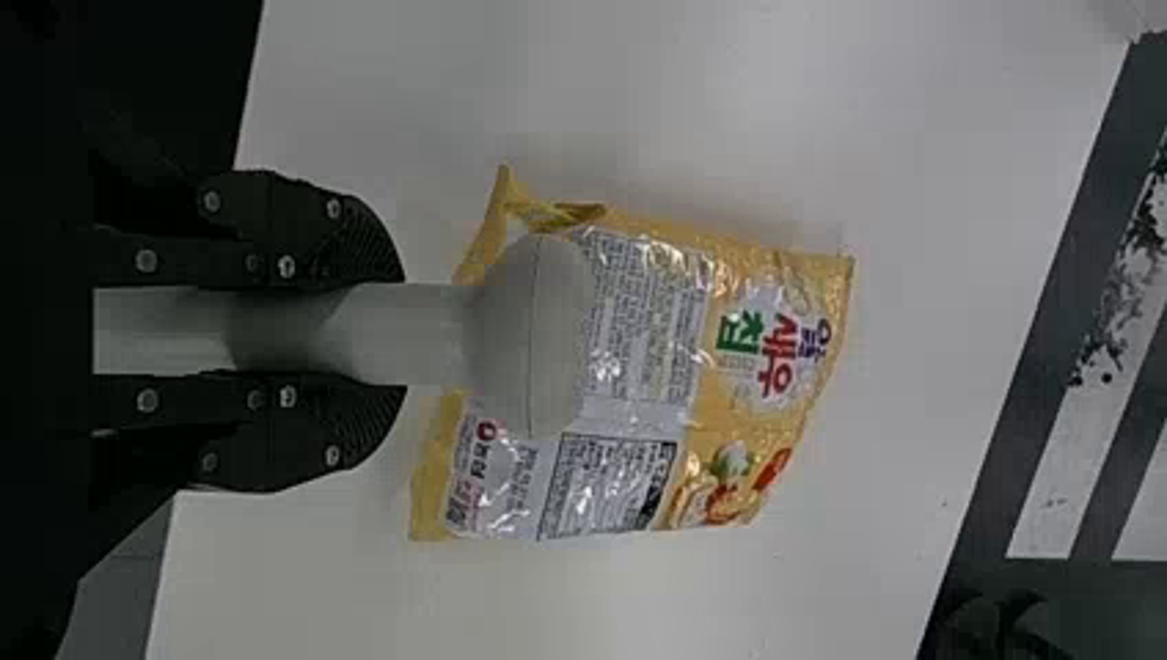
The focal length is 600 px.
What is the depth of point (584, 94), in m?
0.311
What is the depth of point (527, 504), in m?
0.280
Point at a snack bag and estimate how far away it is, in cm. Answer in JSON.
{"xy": [719, 314], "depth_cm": 30.2}
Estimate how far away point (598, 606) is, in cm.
38.4
